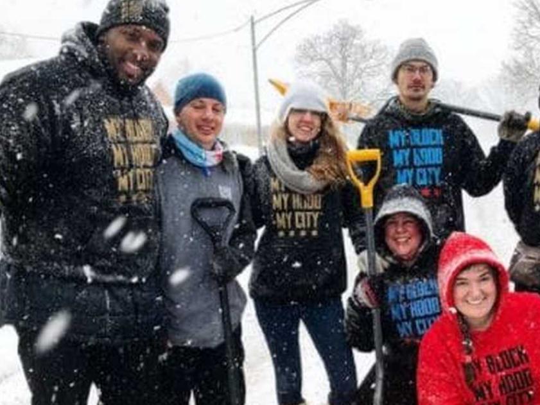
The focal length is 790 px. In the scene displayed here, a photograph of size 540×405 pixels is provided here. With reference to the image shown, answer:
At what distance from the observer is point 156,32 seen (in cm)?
304

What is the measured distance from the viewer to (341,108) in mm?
5047

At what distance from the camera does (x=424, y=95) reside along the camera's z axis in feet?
13.9

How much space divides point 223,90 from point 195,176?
16.8 inches

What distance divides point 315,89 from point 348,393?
1581mm

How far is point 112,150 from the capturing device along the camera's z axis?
9.52 feet

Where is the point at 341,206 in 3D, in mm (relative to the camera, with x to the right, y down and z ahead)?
(382, 20, 4195)

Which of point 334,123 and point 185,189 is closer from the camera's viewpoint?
point 185,189

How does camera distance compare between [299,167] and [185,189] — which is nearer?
[185,189]

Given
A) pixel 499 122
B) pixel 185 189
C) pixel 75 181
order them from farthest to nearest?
pixel 499 122, pixel 185 189, pixel 75 181

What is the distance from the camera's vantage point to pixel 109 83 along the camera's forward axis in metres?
2.99

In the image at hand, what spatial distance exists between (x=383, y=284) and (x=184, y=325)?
0.98m

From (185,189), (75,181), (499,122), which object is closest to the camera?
(75,181)

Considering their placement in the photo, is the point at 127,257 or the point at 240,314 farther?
the point at 240,314

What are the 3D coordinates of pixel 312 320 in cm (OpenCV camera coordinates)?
(22, 61, 404)

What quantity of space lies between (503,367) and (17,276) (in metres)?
1.95

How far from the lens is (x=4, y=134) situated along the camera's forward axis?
2.66 m

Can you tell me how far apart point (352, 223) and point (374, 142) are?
1.54 feet

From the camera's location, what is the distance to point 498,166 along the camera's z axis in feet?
13.7

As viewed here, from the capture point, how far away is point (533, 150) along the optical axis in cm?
398

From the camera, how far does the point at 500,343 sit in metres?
3.27

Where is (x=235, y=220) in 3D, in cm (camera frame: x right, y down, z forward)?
(-16, 8, 360)

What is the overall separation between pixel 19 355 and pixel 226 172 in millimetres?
1236
